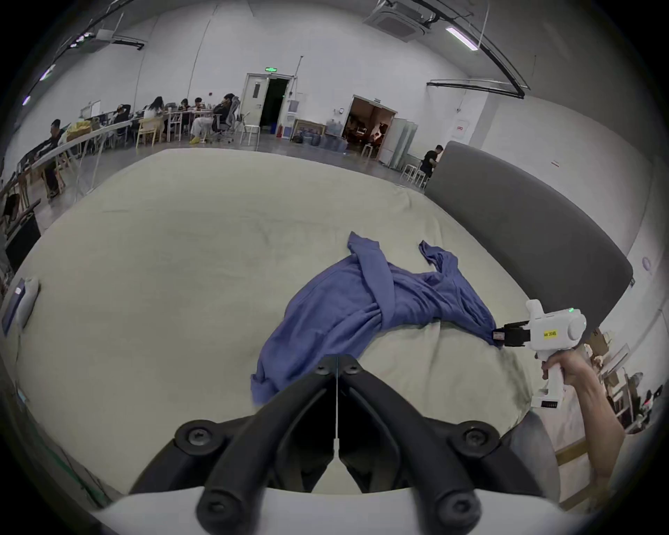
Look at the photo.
<question>Which is at a greater distance from the camera, pixel 468,341 or pixel 379,147? Return JSON.</question>
<answer>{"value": "pixel 379,147"}</answer>
<question>Give the 3D distance separating pixel 334,214 and pixel 336,173. Report lengths in mm. Return JSON.</question>
<answer>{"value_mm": 574}</answer>
<question>What is the distance between the camera and pixel 413,249, in mm? Return JSON.</question>
<answer>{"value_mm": 586}</answer>
<question>Compare the depth of pixel 336,173 and pixel 441,181; which is closer to the camera? Return JSON.</question>
<answer>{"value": "pixel 336,173"}</answer>
<question>the depth at pixel 185,238, in mm? Return JSON.</question>
<answer>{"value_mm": 341}</answer>
<question>Quick one: depth of pixel 334,214, in mm? Return JSON.</question>
<answer>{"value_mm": 603}</answer>
